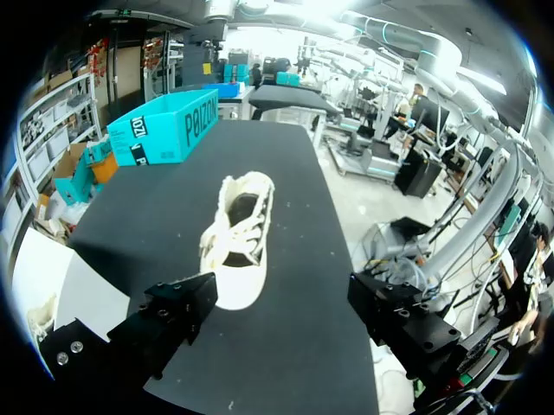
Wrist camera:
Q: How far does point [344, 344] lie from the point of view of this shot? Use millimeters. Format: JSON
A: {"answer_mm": 209}
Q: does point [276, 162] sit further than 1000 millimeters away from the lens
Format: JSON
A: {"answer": false}
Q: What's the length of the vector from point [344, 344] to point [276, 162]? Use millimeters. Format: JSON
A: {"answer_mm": 475}
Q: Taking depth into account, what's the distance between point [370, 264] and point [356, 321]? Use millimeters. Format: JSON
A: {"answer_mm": 891}
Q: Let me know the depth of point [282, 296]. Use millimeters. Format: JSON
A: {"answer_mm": 255}
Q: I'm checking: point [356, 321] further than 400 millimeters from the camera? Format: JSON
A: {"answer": false}
